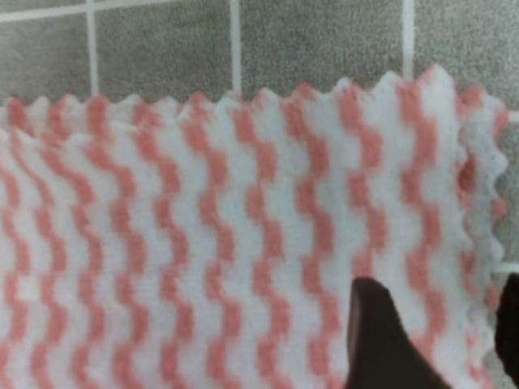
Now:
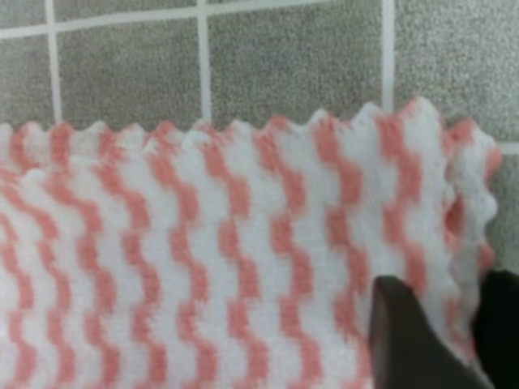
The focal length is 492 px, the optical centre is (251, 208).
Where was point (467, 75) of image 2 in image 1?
[481, 49]
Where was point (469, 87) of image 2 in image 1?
[483, 60]
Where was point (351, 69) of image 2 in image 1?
[374, 43]
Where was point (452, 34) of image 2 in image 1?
[467, 10]
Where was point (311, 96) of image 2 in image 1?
[336, 68]
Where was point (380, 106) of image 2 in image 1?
[401, 77]
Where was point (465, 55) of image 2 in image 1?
[479, 30]
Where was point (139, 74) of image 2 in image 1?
[174, 49]
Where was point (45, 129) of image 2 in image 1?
[81, 101]
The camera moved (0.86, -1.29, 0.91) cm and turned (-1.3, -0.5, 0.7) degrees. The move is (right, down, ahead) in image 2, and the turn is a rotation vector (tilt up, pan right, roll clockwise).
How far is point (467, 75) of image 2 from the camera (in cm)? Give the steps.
Same point in image 1: (481, 49)
Lens distortion: small
Corrected for the turn = (481, 49) rotated by (1.3, 0.5, -0.7) degrees = (486, 33)
Disparity in y = 33 - 75 = -42 px
Pixels from centre = 33 - 208 = -175 px
Depth = (focal length * move down - pixels from centre * move ahead) / disparity = (492 * (-1.29) - (-175) * 0.91) / (-42) = (-634.68 - (-159.25)) / (-42) = -475.43 / (-42) = 11.3 cm
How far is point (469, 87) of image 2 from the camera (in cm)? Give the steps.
Same point in image 1: (483, 60)
Lens distortion: small
Corrected for the turn = (483, 60) rotated by (1.3, 0.5, -0.7) degrees = (488, 44)
Disparity in y = 44 - 87 = -43 px
Pixels from centre = 44 - 208 = -164 px
Depth = (focal length * move down - pixels from centre * move ahead) / disparity = (492 * (-1.29) - (-164) * 0.91) / (-43) = (-634.68 - (-149.24)) / (-43) = -485.44 / (-43) = 11.3 cm
